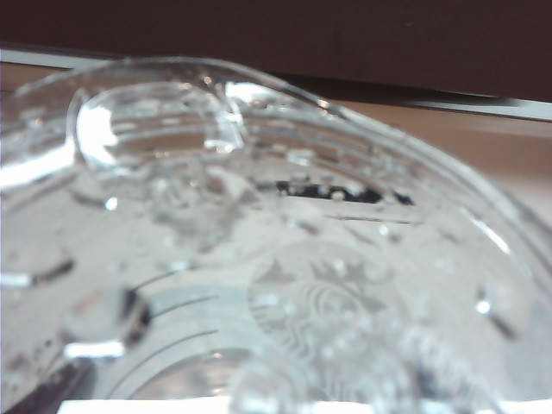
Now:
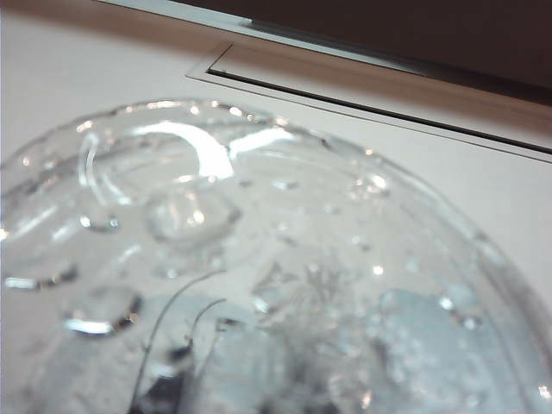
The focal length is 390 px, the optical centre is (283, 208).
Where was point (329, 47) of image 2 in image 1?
[62, 58]
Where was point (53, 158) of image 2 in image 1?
out of view
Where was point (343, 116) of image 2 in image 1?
out of view
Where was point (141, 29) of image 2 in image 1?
out of view
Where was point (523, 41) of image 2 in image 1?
[314, 24]
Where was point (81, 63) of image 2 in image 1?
out of view
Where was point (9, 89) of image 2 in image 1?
out of view
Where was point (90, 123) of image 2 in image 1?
out of view
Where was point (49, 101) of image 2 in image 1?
out of view
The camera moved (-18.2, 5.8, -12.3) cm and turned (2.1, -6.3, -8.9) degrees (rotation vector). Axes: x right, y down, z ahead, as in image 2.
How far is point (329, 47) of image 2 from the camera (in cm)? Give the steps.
In image 1: (62, 58)
Lens distortion: small
Without the rotation = (62, 58) rotated by (-2.1, 6.3, 8.9) degrees = (141, 54)
Disparity in x = 141 - 329 = -188 px
Pixels from centre = 141 - 283 = -142 px
Depth = (focal length * move right - pixels from centre * move ahead) / disparity = (390 * (-18.2) - (-142) * (-12.3)) / (-188) = (-7098 - 1746.6) / (-188) = -8844.6 / (-188) = 47.0 cm
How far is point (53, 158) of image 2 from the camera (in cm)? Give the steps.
In image 1: out of view, so can't triangulate
Depth: about 26.6 cm
